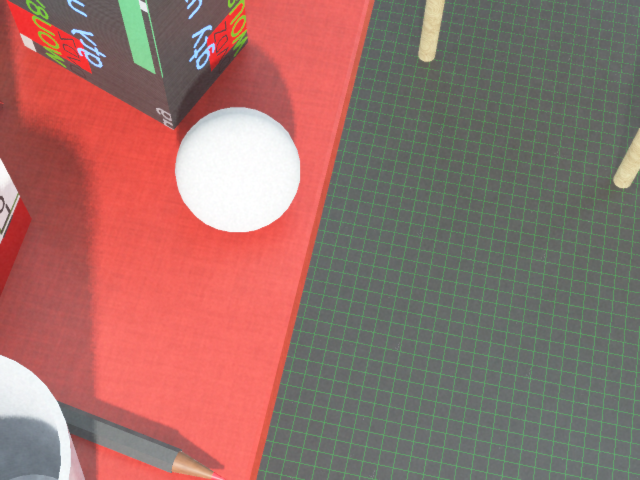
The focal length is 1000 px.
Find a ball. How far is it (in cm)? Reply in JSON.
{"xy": [237, 169], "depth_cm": 42.8}
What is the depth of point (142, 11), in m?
0.422
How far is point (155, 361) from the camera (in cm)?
44.4
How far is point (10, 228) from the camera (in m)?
0.453
